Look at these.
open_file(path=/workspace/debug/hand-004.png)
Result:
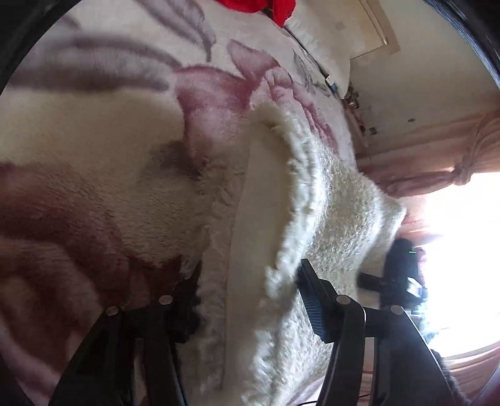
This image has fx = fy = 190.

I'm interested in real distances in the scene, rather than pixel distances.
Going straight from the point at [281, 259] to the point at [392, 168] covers 54.8 in.
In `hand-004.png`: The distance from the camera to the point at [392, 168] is 40.9 in.
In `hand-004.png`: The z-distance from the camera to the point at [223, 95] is 8.1 in.
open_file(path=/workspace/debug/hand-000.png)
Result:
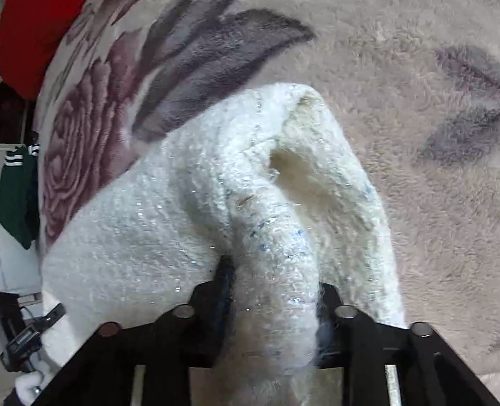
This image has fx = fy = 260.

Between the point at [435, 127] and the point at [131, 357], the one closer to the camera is the point at [131, 357].
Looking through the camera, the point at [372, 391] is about 1.8 in away.
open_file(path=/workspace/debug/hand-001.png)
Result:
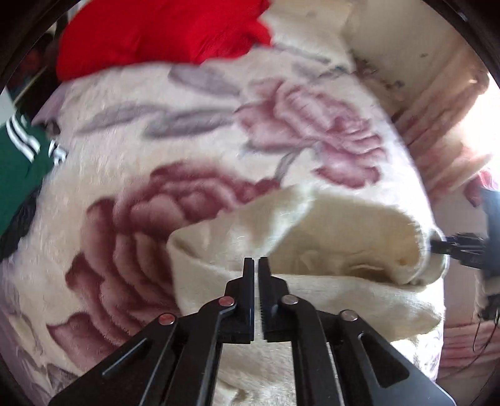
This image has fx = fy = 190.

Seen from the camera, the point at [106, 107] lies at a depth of 12.0 in.
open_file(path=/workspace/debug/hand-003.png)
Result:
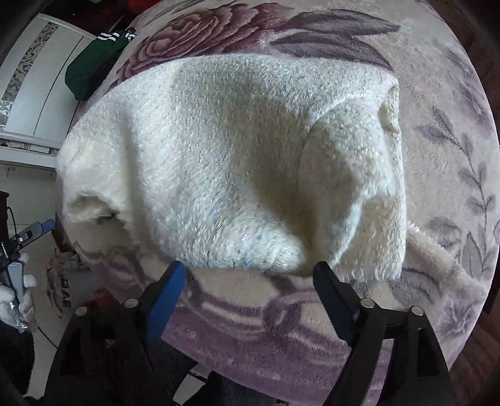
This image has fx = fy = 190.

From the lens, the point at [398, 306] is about 6.0 in away.
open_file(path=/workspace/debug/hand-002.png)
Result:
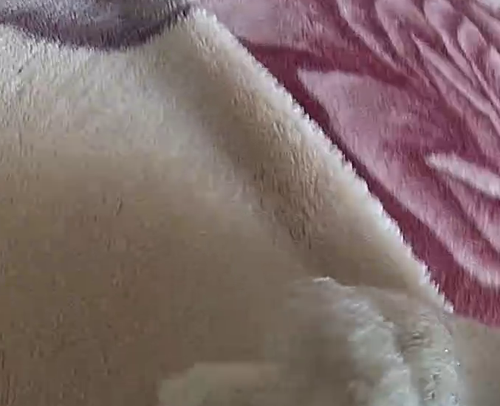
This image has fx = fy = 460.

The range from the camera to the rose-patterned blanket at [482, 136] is 12.5 in.
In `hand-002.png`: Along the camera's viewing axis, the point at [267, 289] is 8.0 in out.
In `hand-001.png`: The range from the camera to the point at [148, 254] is 8.8 in.
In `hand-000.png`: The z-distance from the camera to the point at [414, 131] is 5.1 in.
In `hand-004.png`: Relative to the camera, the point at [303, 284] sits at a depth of 3.8 in.
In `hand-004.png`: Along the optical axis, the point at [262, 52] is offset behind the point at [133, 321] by 9.9 in.
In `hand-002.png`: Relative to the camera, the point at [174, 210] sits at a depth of 8.3 in.
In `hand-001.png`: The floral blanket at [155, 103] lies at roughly 13.1 in from the camera.
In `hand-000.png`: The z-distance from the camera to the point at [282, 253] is 3.8 in.
